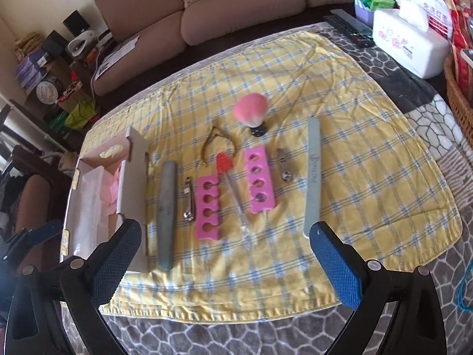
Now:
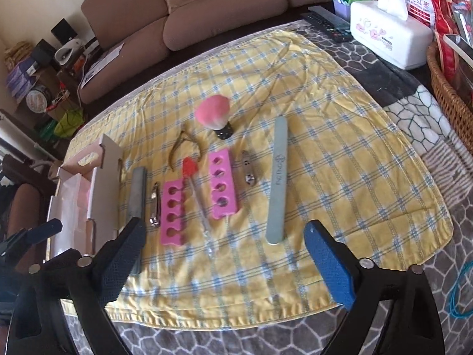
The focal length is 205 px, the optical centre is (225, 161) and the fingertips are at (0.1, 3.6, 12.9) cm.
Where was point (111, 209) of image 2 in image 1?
[139, 203]
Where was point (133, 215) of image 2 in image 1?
[165, 210]
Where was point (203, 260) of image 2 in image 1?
[241, 254]
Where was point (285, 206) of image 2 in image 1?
[320, 202]
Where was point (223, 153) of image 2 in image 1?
[259, 150]
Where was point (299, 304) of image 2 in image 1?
[331, 294]
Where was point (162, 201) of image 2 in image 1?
[196, 196]
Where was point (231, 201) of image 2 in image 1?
[270, 197]
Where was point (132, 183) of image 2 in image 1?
[162, 177]
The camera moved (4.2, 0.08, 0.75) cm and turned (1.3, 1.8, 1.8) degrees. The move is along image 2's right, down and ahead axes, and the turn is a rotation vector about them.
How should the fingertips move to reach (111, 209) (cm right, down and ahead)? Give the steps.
Same point in image 1: (139, 203)
Lens distortion: too large to triangulate
Estimated depth ≈ 29.0 cm
Right of the camera ≈ -18.7 cm
Down from the camera ≈ 7.8 cm
From the fingertips = (right, down, depth) - fingertips = (-18.7, 7.8, 29.0) - (0.1, 3.6, 12.9) = (-18.8, 4.2, 16.1) cm
Between the fingers? no
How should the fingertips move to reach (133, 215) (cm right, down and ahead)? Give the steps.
Same point in image 1: (165, 210)
Lens distortion: too large to triangulate
Estimated depth ≈ 27.7 cm
Right of the camera ≈ -13.7 cm
Down from the camera ≈ 8.1 cm
From the fingertips = (right, down, depth) - fingertips = (-13.7, 8.1, 27.7) - (0.1, 3.6, 12.9) = (-13.8, 4.5, 14.8) cm
Between the fingers? no
